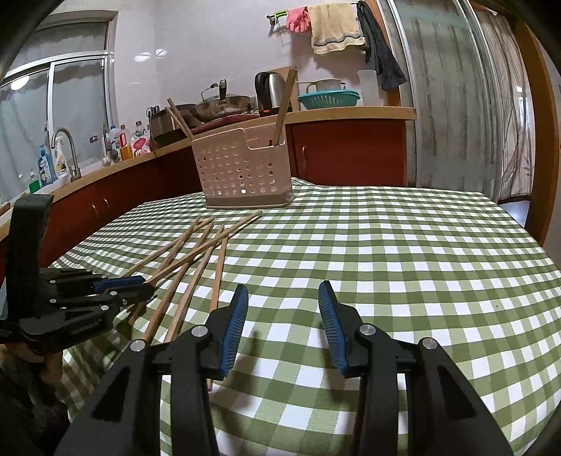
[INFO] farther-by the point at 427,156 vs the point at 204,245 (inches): 35.0
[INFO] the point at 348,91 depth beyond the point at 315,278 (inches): 21.9
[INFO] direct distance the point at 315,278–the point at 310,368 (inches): 3.5
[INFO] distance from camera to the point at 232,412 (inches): 3.5
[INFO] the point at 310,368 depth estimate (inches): 4.5
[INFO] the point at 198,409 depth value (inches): 1.6
